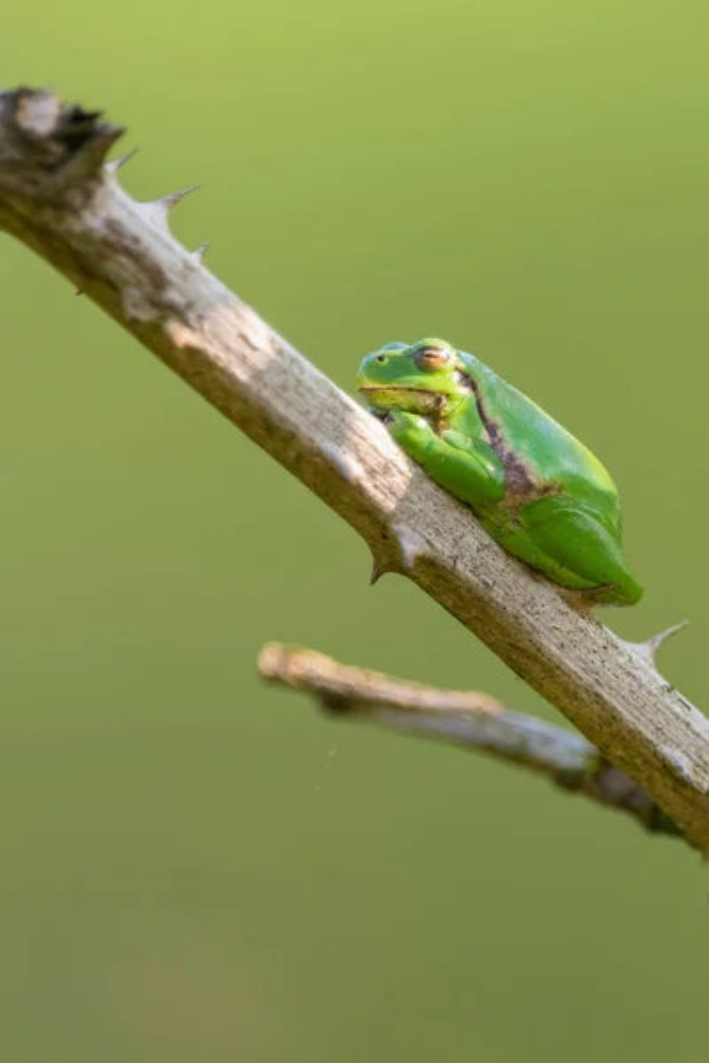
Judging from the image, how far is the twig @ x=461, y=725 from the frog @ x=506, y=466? 3.7 cm
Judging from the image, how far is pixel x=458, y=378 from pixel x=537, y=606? 3.5 cm
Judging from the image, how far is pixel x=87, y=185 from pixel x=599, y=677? 7.1 cm
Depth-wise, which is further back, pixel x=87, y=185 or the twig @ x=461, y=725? the twig @ x=461, y=725
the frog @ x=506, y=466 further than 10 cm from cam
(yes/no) yes
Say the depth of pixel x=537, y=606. 20.2 cm
